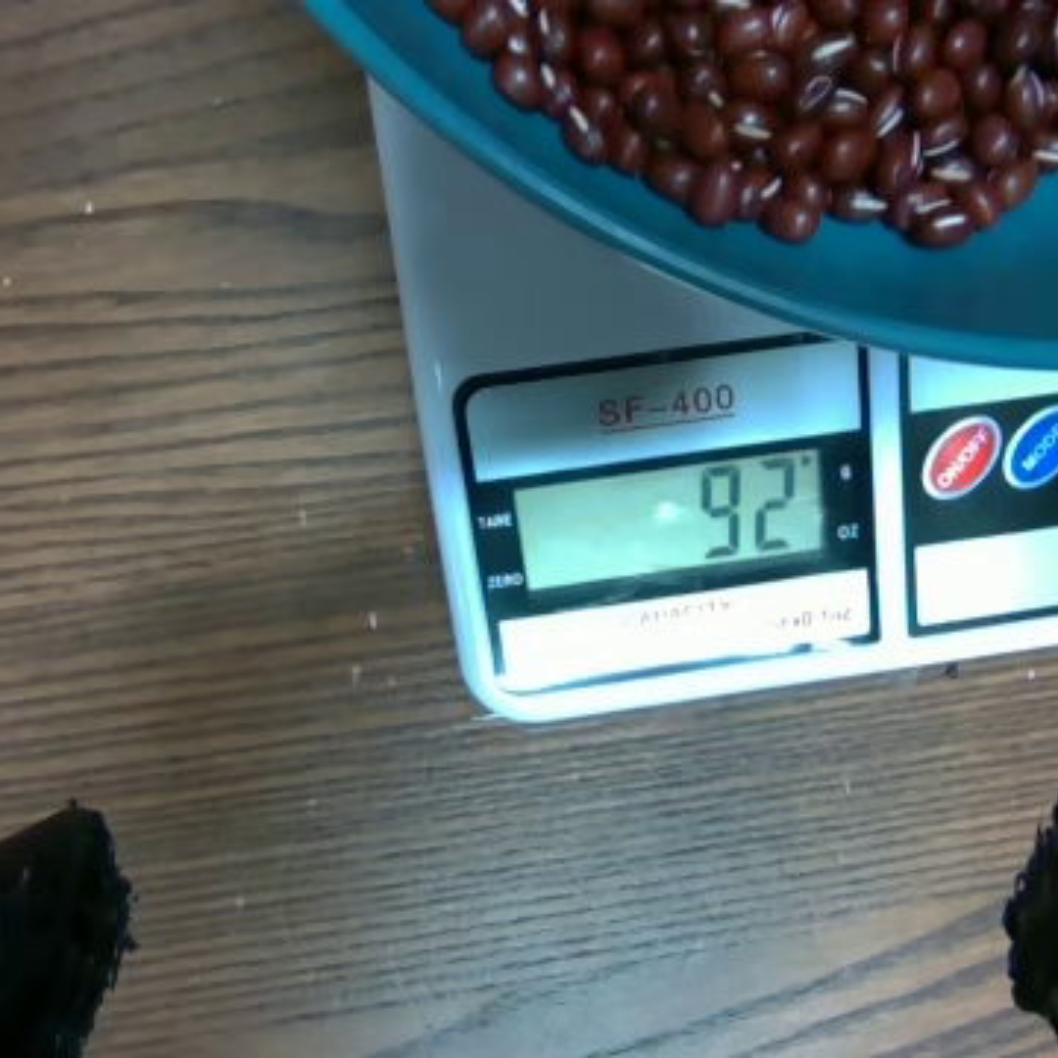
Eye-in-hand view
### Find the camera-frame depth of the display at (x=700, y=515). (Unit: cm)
16.2 cm from the camera.

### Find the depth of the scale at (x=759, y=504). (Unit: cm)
16.3 cm from the camera.

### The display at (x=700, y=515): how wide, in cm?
1.8 cm, roughly.

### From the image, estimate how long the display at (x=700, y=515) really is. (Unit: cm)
around 5.2 cm

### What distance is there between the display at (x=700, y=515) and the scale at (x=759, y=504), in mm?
My estimate is 10 mm.

